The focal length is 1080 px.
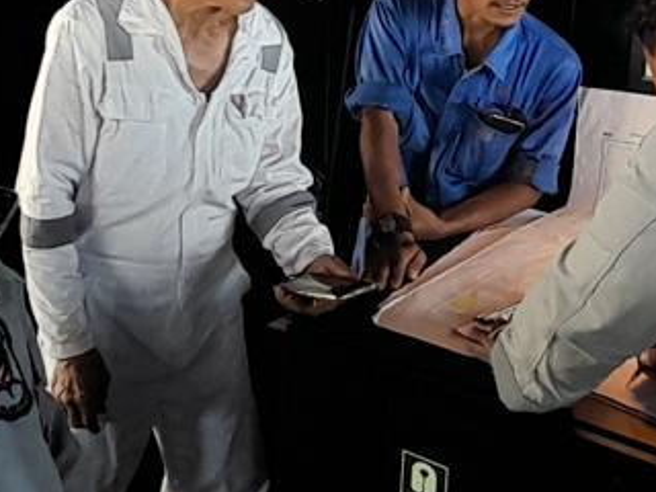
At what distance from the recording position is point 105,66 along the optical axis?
200 centimetres

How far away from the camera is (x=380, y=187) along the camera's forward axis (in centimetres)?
262

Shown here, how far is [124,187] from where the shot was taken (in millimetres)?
2099

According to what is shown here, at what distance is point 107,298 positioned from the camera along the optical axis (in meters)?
2.16

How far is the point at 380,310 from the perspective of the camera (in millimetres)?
1992

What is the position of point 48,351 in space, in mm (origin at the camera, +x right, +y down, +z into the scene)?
(-552, 198, 2103)

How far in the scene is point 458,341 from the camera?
189 cm

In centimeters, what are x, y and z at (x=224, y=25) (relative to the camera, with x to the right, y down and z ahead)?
(-22, -46, 217)

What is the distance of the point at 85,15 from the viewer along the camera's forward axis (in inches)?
78.7

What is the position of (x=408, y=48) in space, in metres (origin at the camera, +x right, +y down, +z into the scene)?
(0.19, -0.50, 2.65)

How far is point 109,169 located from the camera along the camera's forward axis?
2.07m

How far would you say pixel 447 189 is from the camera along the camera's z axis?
107 inches
